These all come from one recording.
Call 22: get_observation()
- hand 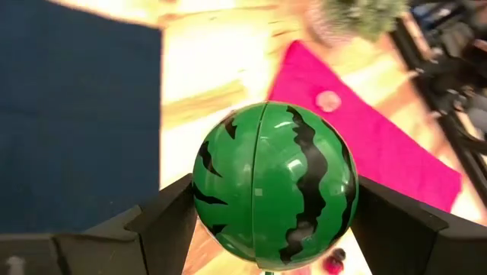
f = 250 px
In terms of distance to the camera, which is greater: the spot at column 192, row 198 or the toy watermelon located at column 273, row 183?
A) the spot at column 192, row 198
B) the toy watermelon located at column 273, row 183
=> A) the spot at column 192, row 198
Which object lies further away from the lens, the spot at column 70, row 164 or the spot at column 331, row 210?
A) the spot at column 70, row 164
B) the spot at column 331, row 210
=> A) the spot at column 70, row 164
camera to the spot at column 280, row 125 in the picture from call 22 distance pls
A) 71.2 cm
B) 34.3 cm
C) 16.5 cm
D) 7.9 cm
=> D) 7.9 cm
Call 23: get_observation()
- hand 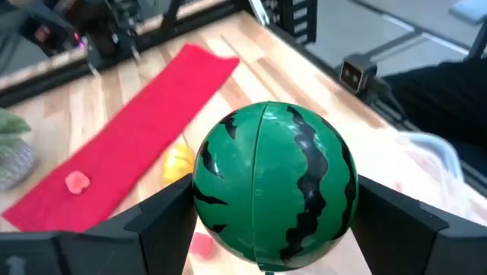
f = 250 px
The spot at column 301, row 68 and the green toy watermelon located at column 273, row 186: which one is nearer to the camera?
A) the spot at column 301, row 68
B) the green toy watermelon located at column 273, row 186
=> B) the green toy watermelon located at column 273, row 186
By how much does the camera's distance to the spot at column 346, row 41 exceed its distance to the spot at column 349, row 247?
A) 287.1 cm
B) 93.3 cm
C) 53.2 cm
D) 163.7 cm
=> D) 163.7 cm
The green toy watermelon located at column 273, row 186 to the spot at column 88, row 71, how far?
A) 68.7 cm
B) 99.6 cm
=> A) 68.7 cm
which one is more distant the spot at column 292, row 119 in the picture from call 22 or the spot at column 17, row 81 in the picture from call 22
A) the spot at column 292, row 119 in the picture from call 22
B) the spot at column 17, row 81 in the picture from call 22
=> B) the spot at column 17, row 81 in the picture from call 22
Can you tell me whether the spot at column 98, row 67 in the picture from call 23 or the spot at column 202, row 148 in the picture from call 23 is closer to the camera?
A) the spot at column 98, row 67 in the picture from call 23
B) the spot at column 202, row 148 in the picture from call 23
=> B) the spot at column 202, row 148 in the picture from call 23
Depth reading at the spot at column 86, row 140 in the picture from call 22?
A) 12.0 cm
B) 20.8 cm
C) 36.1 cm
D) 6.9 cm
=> B) 20.8 cm
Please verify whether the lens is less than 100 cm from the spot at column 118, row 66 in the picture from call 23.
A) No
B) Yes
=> B) Yes
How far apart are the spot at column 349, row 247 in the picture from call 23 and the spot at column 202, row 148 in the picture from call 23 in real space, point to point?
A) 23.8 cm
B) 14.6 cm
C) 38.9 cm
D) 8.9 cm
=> A) 23.8 cm
